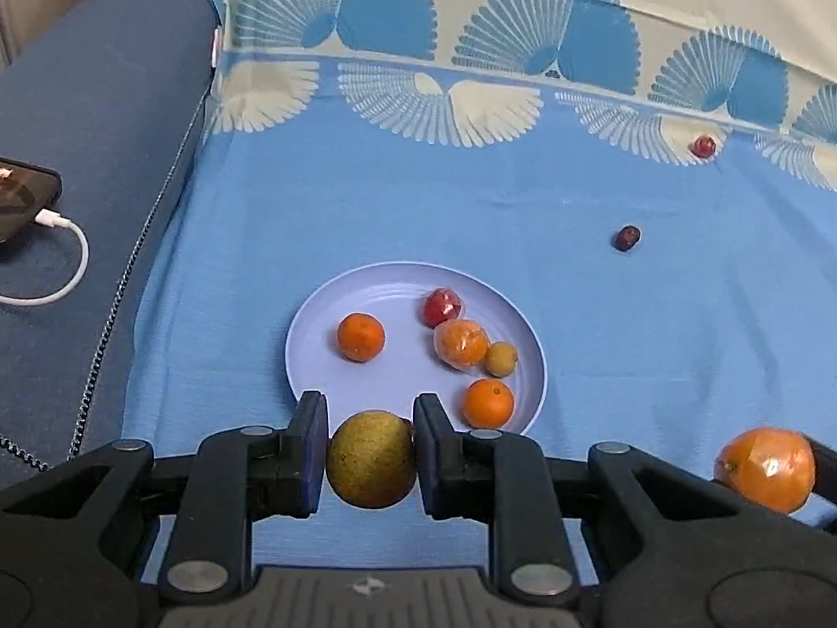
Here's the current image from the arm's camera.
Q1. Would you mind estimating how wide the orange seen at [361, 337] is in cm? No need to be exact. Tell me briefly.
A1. Somewhere near 4 cm.

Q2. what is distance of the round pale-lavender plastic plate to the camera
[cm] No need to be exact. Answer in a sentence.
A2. The depth is 50 cm.

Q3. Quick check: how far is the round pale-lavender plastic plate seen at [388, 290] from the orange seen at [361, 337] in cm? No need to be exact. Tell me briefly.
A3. ~7 cm

